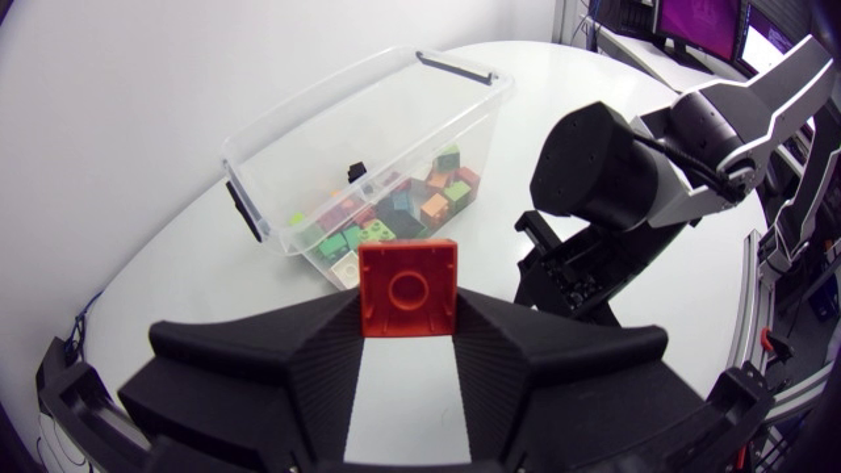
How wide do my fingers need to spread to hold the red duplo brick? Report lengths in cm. 3.2
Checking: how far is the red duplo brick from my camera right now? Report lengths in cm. 9.6
